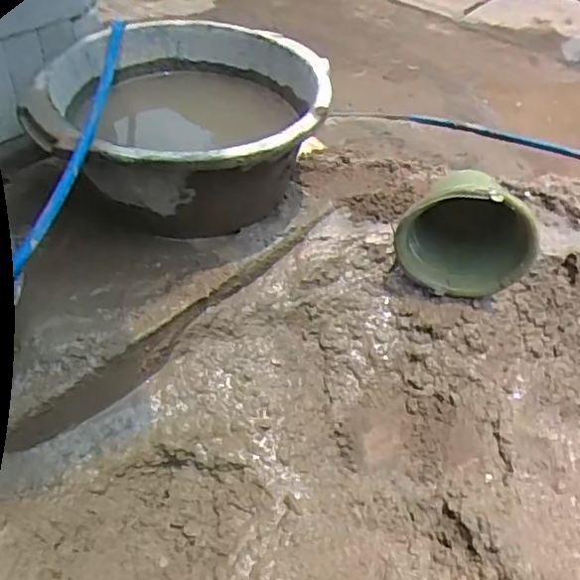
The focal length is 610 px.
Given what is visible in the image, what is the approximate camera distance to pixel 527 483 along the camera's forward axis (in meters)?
1.095

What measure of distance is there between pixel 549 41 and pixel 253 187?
190.8cm

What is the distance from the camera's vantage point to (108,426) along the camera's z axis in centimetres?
101.6

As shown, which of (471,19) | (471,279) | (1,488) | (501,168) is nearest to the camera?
(1,488)

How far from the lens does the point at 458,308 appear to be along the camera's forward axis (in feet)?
4.102

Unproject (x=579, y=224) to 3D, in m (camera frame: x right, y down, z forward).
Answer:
(0.643, -0.144, 1.360)

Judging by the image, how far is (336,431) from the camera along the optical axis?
3.780ft

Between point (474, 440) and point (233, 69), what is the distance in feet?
2.955

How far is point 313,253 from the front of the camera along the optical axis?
1.245m

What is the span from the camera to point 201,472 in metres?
1.059

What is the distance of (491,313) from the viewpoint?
127.0 cm

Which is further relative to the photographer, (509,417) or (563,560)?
(509,417)

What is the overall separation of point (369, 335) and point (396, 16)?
1.616 m

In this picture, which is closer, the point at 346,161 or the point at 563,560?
the point at 563,560

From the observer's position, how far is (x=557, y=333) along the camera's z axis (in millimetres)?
1304

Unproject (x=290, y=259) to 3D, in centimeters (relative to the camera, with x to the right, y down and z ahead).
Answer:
(0.1, -6.0, 122.4)

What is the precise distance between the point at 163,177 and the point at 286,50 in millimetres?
441

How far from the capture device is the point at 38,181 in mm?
1194

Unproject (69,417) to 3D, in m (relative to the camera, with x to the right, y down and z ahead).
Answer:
(-0.352, 0.203, 0.977)

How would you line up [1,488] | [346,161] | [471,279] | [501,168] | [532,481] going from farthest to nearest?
[501,168]
[346,161]
[471,279]
[532,481]
[1,488]

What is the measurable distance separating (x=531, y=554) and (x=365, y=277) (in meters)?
0.581

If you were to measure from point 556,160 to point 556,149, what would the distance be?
7.0 centimetres

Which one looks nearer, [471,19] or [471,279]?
[471,279]
